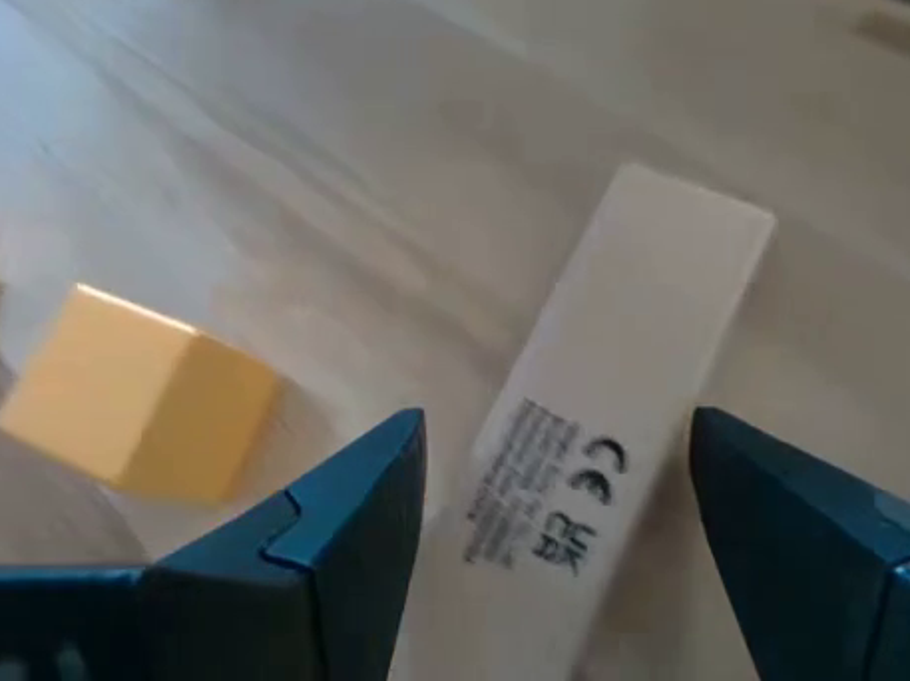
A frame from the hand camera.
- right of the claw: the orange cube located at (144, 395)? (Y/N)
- N
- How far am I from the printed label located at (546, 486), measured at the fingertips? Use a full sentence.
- The Euclidean distance from the gripper fingertips to the printed label located at (546, 486) is 0.01 m.
